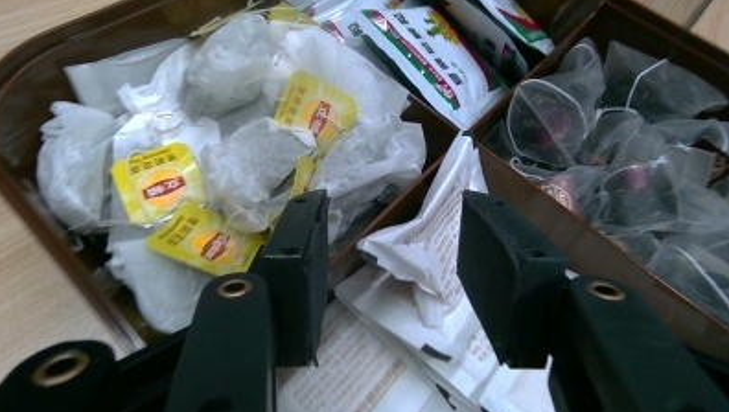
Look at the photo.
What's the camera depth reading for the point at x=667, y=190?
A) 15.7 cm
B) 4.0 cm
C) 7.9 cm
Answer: A
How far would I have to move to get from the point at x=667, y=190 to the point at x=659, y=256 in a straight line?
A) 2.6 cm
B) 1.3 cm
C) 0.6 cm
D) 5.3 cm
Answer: A
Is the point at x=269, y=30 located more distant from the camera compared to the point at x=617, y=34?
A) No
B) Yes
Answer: A
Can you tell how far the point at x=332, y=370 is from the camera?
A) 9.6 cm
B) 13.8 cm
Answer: B
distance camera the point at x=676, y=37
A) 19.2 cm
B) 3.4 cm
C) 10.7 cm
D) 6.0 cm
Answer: A
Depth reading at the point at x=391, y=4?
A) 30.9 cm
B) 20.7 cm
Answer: B
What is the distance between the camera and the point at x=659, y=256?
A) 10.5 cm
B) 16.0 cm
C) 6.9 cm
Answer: B
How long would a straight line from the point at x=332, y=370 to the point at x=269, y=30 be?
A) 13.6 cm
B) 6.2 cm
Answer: A
